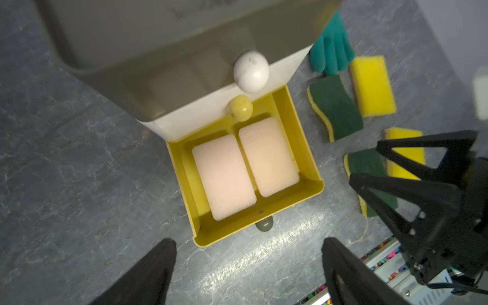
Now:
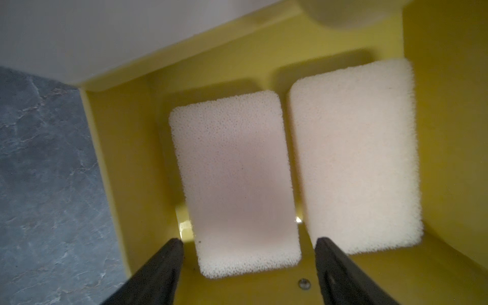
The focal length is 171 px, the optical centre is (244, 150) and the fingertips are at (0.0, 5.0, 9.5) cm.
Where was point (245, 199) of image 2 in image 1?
[229, 178]
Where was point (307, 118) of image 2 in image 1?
[247, 141]
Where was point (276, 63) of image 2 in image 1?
[232, 122]
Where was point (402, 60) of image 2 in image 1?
[277, 115]
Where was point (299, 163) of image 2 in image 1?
[247, 160]
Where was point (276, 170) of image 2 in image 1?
[239, 164]
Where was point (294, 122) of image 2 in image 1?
[242, 144]
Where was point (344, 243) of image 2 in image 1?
[272, 189]
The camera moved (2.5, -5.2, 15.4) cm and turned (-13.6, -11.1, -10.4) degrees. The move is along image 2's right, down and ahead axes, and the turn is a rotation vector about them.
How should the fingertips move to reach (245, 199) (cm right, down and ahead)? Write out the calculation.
In image 1: (229, 178)
Lens distortion: small
Without the rotation = (229, 178) rotated by (13.6, 11.1, 10.4) degrees = (261, 137)
Parallax in y = 137 − 199 = -62 px
Pixels from centre = 137 − 150 = -13 px
Depth = (focal length × move down − pixels from centre × move ahead) / parallax = (171 × (-5.2) − (-13) × 15.4) / (-62) = (-889.2 − (-200.2)) / (-62) = -689 / (-62) = 11.1 cm
Right of the camera ≈ 0.0 cm
Down from the camera ≈ 3.0 cm
From the fingertips = (right, down, depth) − fingertips = (0.0, 3.0, 11.1) − (0.0, 5.0, 9.5) = (0.0, -2.0, 1.6) cm
Would the fingertips close on that exact spot? no
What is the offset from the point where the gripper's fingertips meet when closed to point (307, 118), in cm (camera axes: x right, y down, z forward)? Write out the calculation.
In image 1: (247, 141)
Lens distortion: small, but non-square pixels can throw off triangulation
Estimated depth ≈ 10.6 cm
Right of the camera = (x − centre x) × depth / focal length = (307 − 244) × 10.6 / 171 = 3.9 cm
Down from the camera = (y − centre y) × depth / focal length = (118 − 150) × 10.6 / 171 = -2.0 cm
From the fingertips = (right, down, depth) − fingertips = (3.9, -2.0, 10.6) − (0.0, 5.0, 9.5) = (3.9, -7.0, 1.1) cm
Would the fingertips close on that exact spot? no
